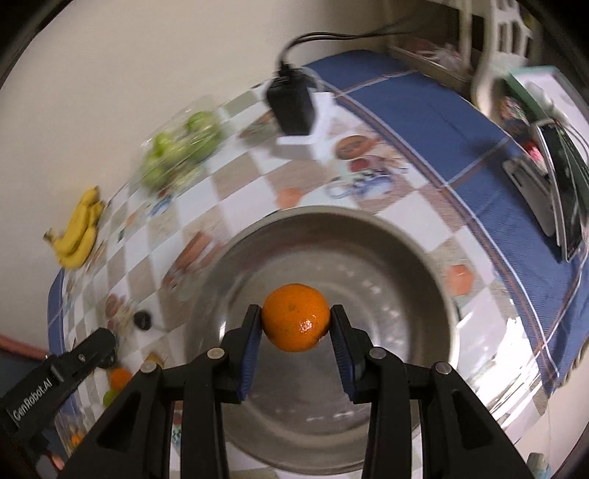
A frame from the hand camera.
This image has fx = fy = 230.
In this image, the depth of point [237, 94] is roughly 0.377 m.
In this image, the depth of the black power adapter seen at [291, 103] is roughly 0.195 m.
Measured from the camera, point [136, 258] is 0.297 m away.
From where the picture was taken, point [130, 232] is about 0.325 m away.
